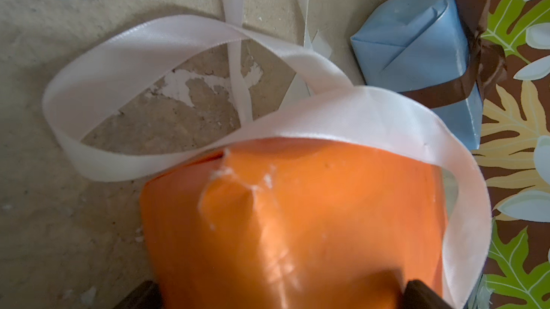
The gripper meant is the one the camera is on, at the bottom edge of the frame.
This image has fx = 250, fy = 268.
How far away from the fingertips is the light blue box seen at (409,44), in meters?
Roughly 0.198 m.

Gripper aimed at the white ribbon seen at (102,72), within 0.05 m?
No

Approach-axis distance from fingertips to the white ribbon seen at (102,72), please. Use meters.
About 0.039 m along the axis.

